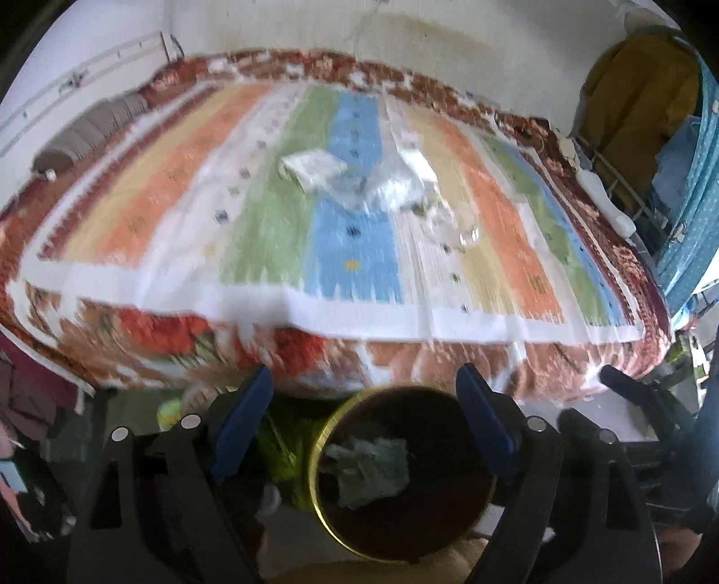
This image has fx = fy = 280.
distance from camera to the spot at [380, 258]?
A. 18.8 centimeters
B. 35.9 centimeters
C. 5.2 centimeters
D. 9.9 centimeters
B
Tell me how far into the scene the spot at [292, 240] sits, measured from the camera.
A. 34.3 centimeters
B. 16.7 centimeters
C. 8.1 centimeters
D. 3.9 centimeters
A
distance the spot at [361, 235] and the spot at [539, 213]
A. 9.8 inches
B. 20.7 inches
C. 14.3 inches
B
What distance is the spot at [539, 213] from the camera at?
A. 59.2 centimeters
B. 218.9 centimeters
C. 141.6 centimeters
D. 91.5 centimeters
A
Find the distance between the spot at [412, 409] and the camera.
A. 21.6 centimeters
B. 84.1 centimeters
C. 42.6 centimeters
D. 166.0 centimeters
C
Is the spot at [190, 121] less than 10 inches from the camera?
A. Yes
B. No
B
